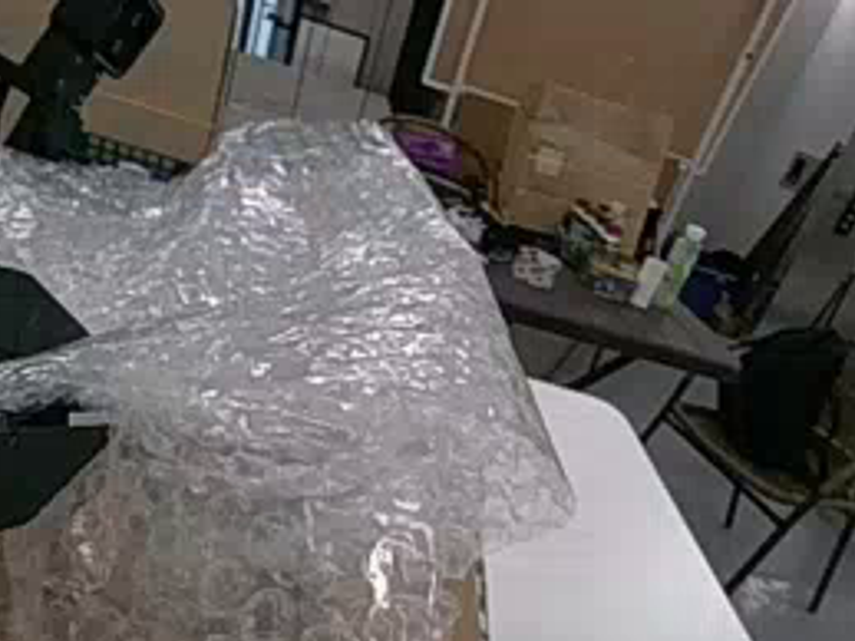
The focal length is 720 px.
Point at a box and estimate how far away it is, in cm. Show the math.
Pixel: (589, 143)
Endpoints: (506, 146), (655, 188)
Size in pixels = sqrt((655 - 506)^2 + (188 - 146)^2) = 155 px
True size: about 37.9 cm
Distance from the camera = focal length * true size / size in pixels = 720 * 37.9 / 155 = 176.1 cm
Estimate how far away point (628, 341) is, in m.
1.325
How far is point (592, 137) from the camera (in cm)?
170.1
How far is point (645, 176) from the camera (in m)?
1.736
